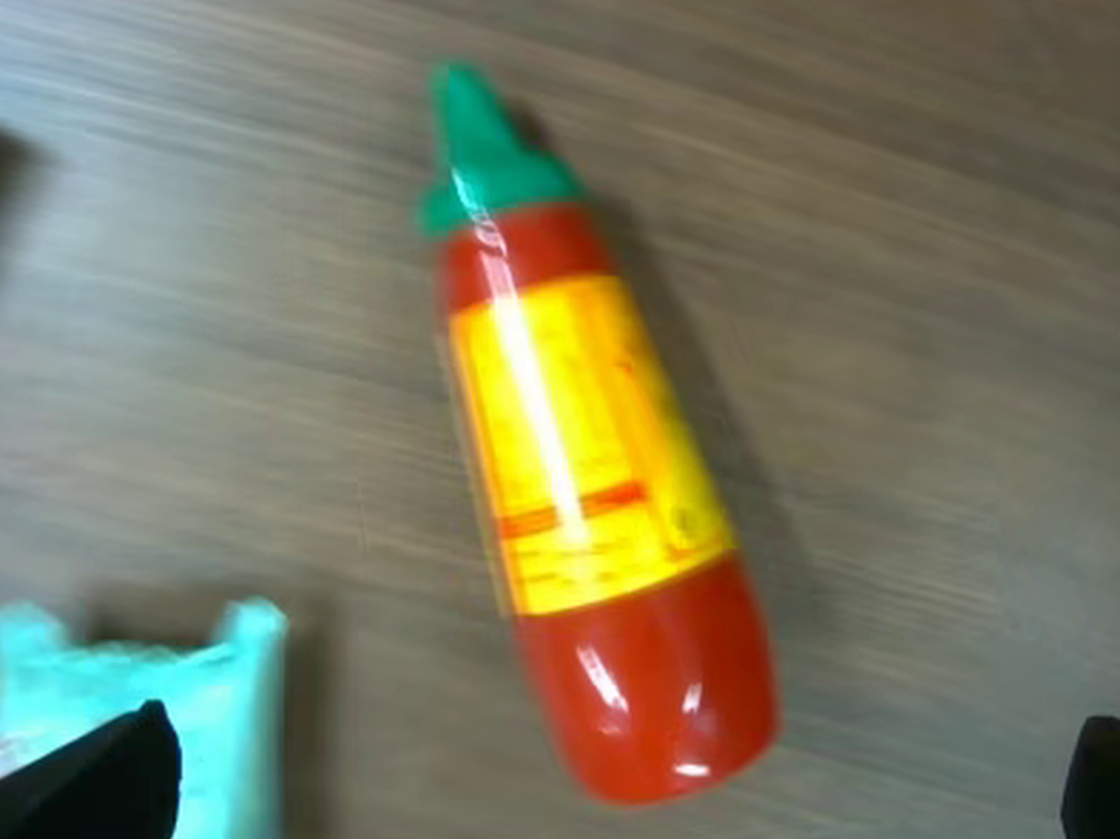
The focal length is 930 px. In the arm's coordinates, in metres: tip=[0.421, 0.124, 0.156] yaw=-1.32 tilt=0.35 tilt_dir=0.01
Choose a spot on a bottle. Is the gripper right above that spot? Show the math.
Bottle: at (626, 598)
Going straight down, the gripper lands at: (578, 522)
Error right in the image ≈ 0.011 m
Error up in the image ≈ -0.017 m
Image right, in the arm's axes = (cos(yaw), sin(yaw)) = (cos(-1.32), sin(-1.32)) = (0.248, -0.969)
Image up, in the arm's axes = (-sin(yaw), cos(yaw)) = (0.969, 0.248)
Move = error right · image right + error up · image up = 0.011 · (0.248, -0.969) + (-0.017) · (0.969, 0.248) = (-0.014, -0.015) m
Target = tip + move = (0.421, 0.124) + (-0.014, -0.015) = (0.407, 0.109) m
Distance to move = √((-0.014)² + (-0.015)²) = 0.021 m
Lined up (within 0.02 m)? 0.021 ≥ 0.02, so no
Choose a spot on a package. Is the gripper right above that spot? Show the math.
Package: at (52, 683)
Going straight down, the gripper lands at: (578, 522)
Error right in the image ≈ -0.137 m
Error up in the image ≈ -0.046 m
Image right, in the arm's axes = (cos(yaw), sin(yaw)) = (cos(-1.32), sin(-1.32)) = (0.248, -0.969)
Image up, in the arm's axes = (-sin(yaw), cos(yaw)) = (0.969, 0.248)
Move = error right · image right + error up · image up = -0.137 · (0.248, -0.969) + (-0.046) · (0.969, 0.248) = (-0.079, 0.121) m
Target = tip + move = (0.421, 0.124) + (-0.079, 0.121) = (0.342, 0.245) m
Distance to move = √((-0.079)² + 0.121²) = 0.145 m
Lined up (within 0.02 m)? 0.145 ≥ 0.02, so no
